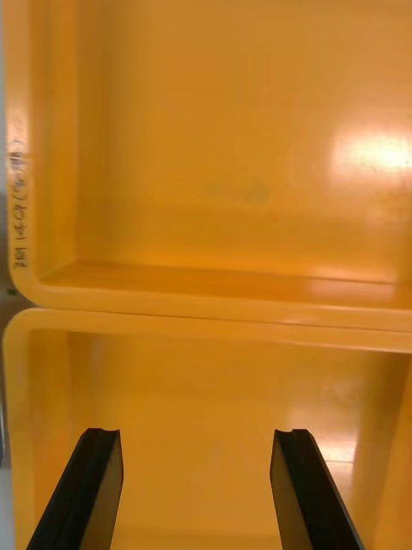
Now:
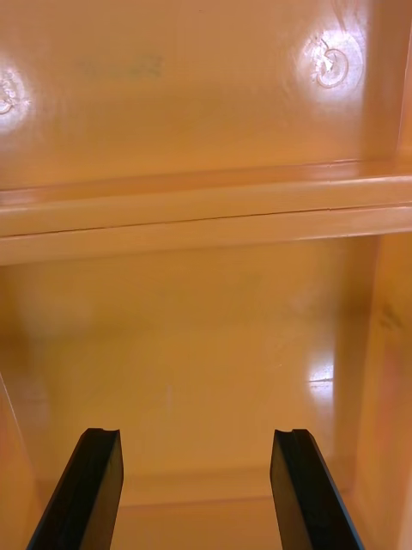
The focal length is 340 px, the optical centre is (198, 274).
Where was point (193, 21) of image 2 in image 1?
[296, 167]
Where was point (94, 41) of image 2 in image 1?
[220, 170]
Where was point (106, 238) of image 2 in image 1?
[219, 327]
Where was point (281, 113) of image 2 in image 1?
[350, 240]
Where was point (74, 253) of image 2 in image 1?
[191, 335]
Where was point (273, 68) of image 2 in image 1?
[350, 208]
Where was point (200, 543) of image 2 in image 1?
out of view
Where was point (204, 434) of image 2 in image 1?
[239, 498]
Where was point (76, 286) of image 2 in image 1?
[158, 350]
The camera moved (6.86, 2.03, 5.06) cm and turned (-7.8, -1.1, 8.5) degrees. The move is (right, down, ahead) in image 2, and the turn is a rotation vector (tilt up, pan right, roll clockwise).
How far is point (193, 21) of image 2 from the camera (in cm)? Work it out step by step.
Same point in image 1: (296, 167)
Lens distortion: too large to triangulate
Estimated depth ~ 19.8 cm
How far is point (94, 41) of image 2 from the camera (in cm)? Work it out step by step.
Same point in image 1: (220, 170)
Lens distortion: small
With the camera's turn undone = (220, 170) rotated by (7.8, 1.1, -8.5) degrees = (208, 114)
Disparity in x = 208 - 94 = 114 px
Pixels from centre = 208 - 198 = 10 px
Depth = (focal length * move right - pixels from centre * move ahead) / disparity = (340 * 6.86 - 10 * 5.06) / 114 = (2332.4 - 50.6) / 114 = 2281.8 / 114 = 20.0 cm
